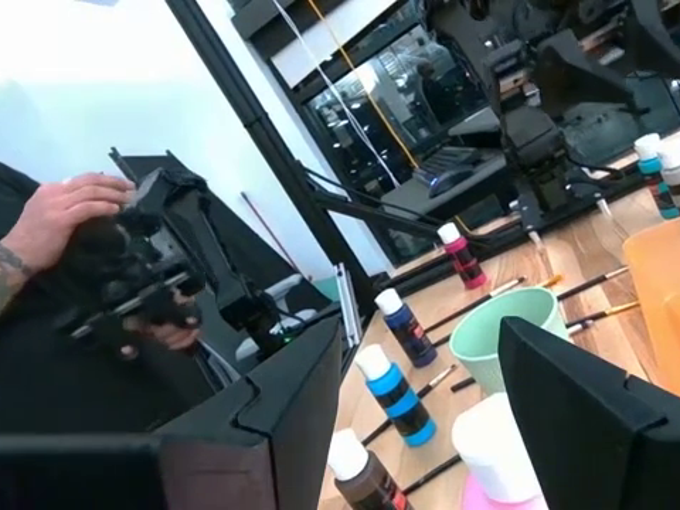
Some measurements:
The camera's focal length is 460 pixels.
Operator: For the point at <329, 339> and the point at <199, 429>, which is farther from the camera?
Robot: That would be the point at <329, 339>.
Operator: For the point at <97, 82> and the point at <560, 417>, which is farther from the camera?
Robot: That would be the point at <97, 82>.
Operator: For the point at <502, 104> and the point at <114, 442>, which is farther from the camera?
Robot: That would be the point at <502, 104>.
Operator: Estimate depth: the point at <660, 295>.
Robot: Its depth is about 39.6 cm.
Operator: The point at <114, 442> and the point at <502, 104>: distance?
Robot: Somewhere around 40.8 cm.
